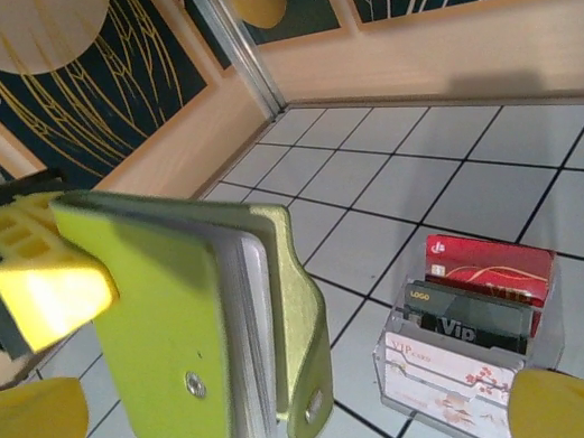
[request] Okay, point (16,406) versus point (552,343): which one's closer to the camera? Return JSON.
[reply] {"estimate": "point (16,406)"}
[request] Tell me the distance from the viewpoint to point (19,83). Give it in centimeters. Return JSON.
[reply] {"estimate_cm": 63.3}
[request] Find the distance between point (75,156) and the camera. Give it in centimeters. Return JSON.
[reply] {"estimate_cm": 69.5}
